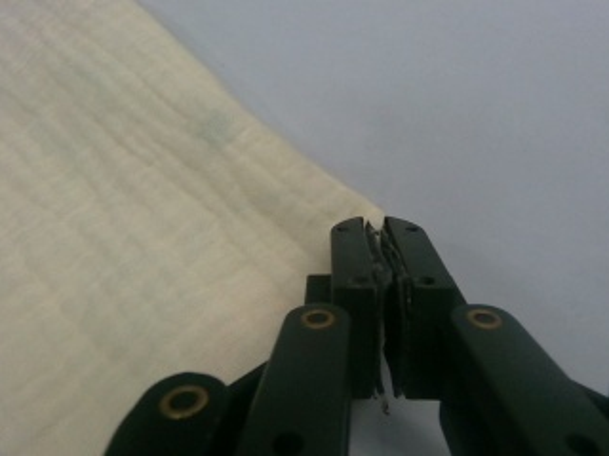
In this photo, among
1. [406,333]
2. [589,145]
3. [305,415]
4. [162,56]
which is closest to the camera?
[305,415]

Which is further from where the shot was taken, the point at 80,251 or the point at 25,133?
the point at 25,133

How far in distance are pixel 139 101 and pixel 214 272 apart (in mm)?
78

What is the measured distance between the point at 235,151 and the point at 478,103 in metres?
0.084

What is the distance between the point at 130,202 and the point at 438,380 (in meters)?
0.096

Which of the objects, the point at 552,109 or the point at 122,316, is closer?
the point at 122,316

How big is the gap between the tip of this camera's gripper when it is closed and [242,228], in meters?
0.035

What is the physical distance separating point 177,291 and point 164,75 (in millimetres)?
91

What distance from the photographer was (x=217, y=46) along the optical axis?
16.3 cm

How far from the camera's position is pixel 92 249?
11.4cm

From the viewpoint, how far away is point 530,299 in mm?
107

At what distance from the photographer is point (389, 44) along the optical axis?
155 mm

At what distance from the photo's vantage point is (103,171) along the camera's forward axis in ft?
0.438

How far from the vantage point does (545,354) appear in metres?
0.058

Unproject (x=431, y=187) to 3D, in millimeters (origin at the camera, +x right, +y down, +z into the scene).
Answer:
(39, -13, 126)

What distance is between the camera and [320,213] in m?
0.112

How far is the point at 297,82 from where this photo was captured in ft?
0.494

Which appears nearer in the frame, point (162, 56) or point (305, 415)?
point (305, 415)

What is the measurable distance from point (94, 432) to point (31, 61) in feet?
0.502

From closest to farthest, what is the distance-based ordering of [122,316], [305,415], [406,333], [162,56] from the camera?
1. [305,415]
2. [406,333]
3. [122,316]
4. [162,56]

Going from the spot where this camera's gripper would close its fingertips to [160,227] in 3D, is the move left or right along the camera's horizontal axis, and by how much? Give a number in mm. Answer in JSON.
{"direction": "left", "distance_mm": 57}

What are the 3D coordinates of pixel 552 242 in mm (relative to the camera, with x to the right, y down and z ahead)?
(72, 4, 113)

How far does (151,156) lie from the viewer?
0.133 meters

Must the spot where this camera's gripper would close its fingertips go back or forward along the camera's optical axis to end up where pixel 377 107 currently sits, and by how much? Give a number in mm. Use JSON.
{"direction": "forward", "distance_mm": 31}

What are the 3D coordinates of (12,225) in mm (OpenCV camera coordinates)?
(-83, -1, 125)

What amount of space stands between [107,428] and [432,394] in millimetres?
67

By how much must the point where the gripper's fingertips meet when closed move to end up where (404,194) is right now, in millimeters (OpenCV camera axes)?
(13, -17, 15)
